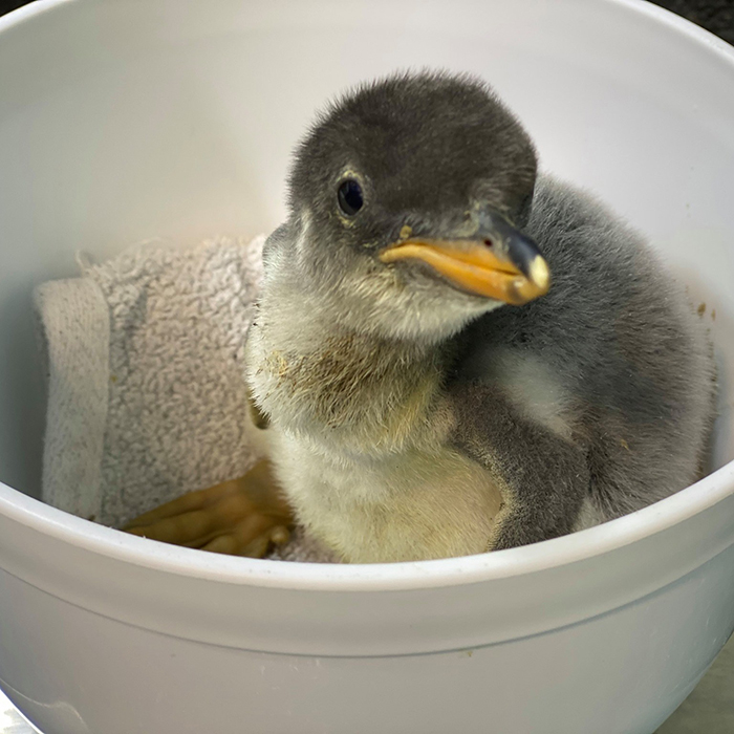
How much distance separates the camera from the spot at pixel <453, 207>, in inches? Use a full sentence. The spot at pixel <453, 207> is at a depth of 12.3 inches.
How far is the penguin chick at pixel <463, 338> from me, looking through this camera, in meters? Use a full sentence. From the lens, the penguin chick at pixel <463, 338> is about 0.369 meters away.
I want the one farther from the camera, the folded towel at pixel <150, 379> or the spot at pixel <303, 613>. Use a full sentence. Of the folded towel at pixel <150, 379> and the spot at pixel <303, 613>, the one sitting further away is the folded towel at pixel <150, 379>.
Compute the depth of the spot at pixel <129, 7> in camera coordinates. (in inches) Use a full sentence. The estimated depth of the spot at pixel <129, 7> from the camera is 19.2 inches.
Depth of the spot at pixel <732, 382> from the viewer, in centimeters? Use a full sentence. The spot at pixel <732, 382> lies at roughly 42.6 centimeters from the camera.
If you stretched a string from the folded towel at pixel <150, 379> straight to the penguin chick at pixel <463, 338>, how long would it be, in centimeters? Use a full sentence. The segment joining the folded towel at pixel <150, 379> and the penguin chick at pixel <463, 338> has a length of 17.4 centimeters.
